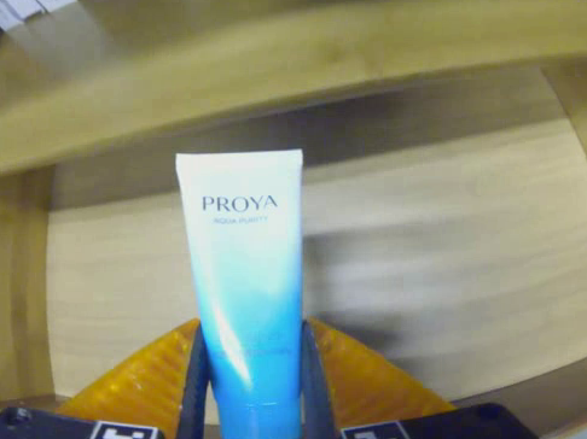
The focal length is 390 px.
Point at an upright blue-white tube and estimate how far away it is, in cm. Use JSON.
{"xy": [242, 287], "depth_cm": 11.4}
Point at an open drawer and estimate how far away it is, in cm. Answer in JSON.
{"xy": [418, 263], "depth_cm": 24.1}
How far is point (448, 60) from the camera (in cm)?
17.1
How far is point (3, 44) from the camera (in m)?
0.296
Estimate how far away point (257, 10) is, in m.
0.219
